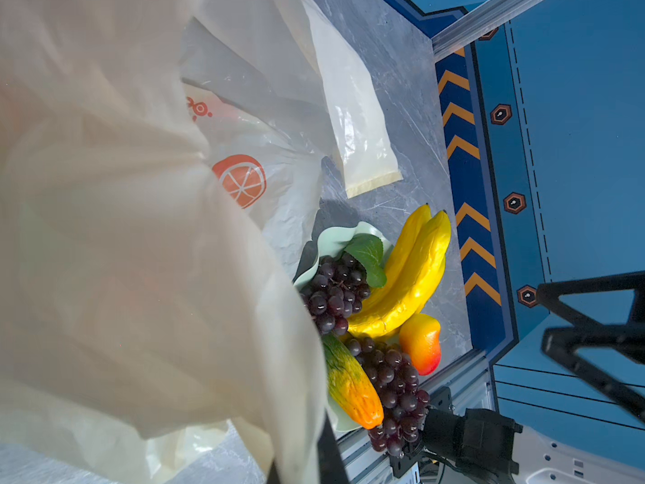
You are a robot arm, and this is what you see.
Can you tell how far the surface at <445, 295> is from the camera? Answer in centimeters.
around 66.4 cm
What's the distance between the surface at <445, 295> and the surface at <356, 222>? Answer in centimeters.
around 30.5 cm
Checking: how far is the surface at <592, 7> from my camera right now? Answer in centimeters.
around 61.1 cm
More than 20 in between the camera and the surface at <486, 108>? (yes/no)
yes
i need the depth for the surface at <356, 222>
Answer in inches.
around 19.1 in
